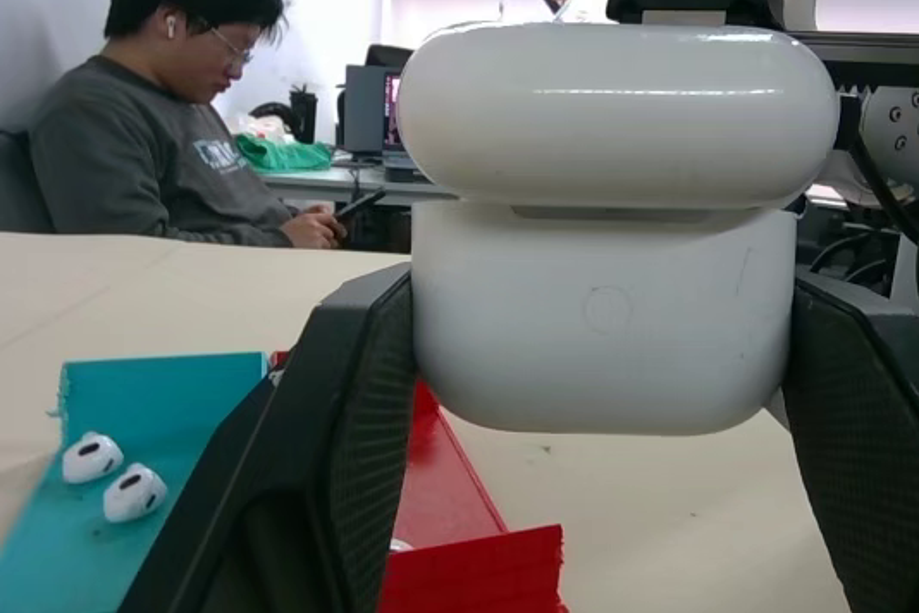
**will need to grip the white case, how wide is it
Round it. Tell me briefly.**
That'd be about 1 in.

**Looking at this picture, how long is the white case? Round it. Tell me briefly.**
It's 2 in long.

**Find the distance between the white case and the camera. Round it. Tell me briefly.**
Maybe 3 in.

